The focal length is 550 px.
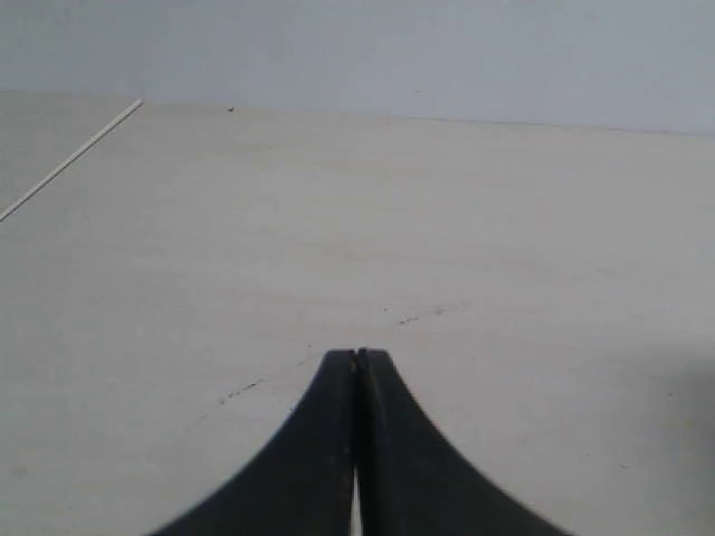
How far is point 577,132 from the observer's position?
2.069 feet

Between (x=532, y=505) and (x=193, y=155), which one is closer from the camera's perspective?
(x=532, y=505)

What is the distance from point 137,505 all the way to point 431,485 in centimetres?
25.3

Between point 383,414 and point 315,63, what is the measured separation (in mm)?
606

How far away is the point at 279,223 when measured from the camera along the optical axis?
476mm

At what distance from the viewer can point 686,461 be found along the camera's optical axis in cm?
29.1

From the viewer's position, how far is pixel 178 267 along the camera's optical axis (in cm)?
42.6

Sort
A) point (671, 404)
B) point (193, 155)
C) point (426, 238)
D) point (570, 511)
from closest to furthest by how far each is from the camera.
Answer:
point (570, 511) → point (671, 404) → point (426, 238) → point (193, 155)

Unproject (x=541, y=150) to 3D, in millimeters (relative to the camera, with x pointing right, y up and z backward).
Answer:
(200, 100, -596)

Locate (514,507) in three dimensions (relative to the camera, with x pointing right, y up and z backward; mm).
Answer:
(19, -31, -65)

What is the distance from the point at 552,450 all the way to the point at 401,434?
24.9 cm

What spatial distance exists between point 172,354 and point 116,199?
218 mm

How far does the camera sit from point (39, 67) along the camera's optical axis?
70.2 cm

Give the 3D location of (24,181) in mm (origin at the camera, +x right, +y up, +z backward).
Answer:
(-318, 59, -534)

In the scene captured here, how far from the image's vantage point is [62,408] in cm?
31.9

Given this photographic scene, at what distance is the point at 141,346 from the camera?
14.07 inches

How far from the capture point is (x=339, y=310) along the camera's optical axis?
0.385 meters

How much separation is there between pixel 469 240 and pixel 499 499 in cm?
39.9

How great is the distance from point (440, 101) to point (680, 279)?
1.107ft

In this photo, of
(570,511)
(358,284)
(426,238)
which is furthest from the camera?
(426,238)

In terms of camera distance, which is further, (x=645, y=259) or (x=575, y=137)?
(x=575, y=137)

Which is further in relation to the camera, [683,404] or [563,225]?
[563,225]

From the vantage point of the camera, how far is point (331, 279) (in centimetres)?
41.4
